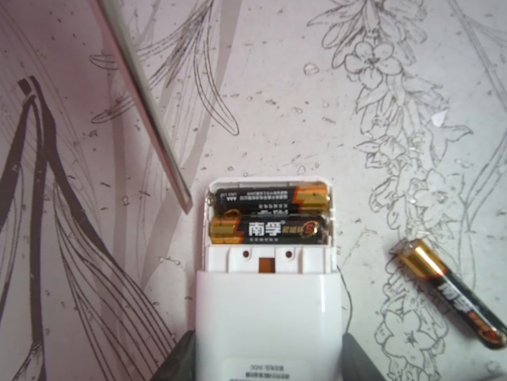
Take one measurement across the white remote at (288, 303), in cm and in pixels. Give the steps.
Physical size ≈ 5.3 cm
Endpoints: (195, 303), (342, 303)
Size in the image = 342 - 195 = 147 px
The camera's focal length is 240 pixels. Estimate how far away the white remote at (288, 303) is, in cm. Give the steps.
Depth = focal length * physical size / size in the image = 240 * 5.3 / 147 = 8.7 cm
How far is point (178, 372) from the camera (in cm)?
7.3
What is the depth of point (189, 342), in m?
0.086
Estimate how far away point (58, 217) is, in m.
0.115
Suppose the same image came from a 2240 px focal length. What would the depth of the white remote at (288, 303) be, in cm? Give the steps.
Depth = focal length * physical size / size in the image = 2240 * 5.3 / 147 = 80.8 cm
